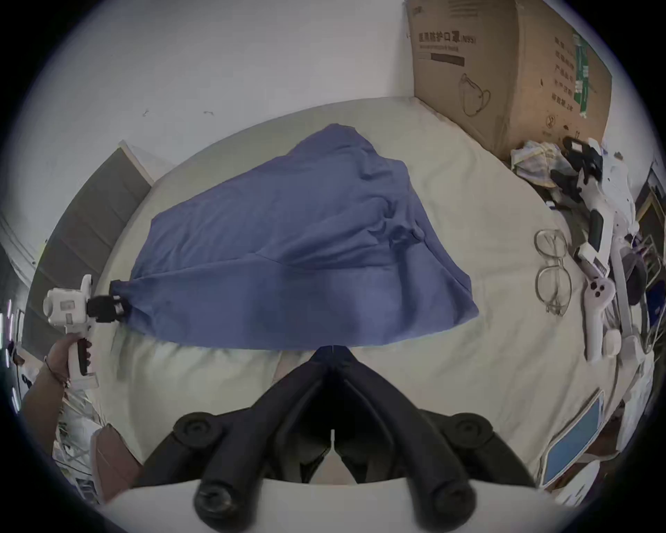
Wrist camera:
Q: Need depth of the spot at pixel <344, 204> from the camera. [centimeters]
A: 26 cm
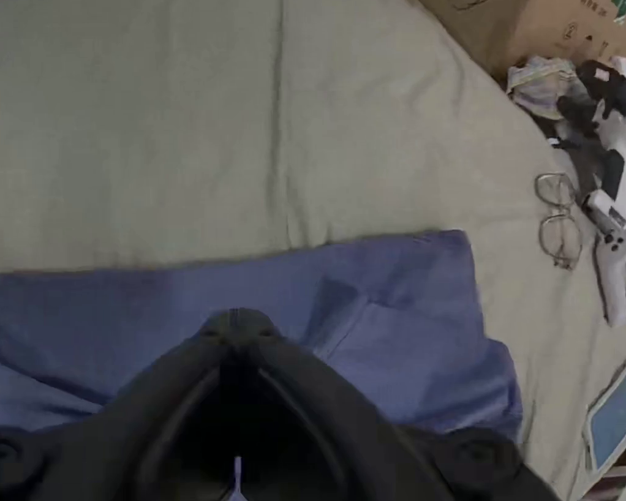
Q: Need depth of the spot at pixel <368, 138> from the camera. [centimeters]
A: 35 cm
